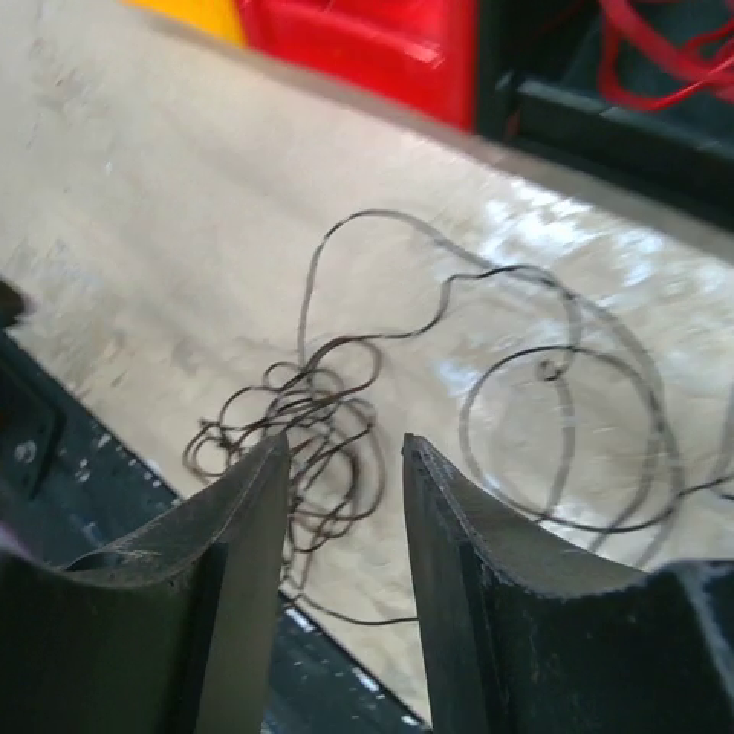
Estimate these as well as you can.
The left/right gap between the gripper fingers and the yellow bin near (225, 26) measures 0.05 m left.
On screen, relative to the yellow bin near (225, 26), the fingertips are lower.
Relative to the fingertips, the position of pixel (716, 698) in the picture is lower.
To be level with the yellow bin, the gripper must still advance 0.21 m.
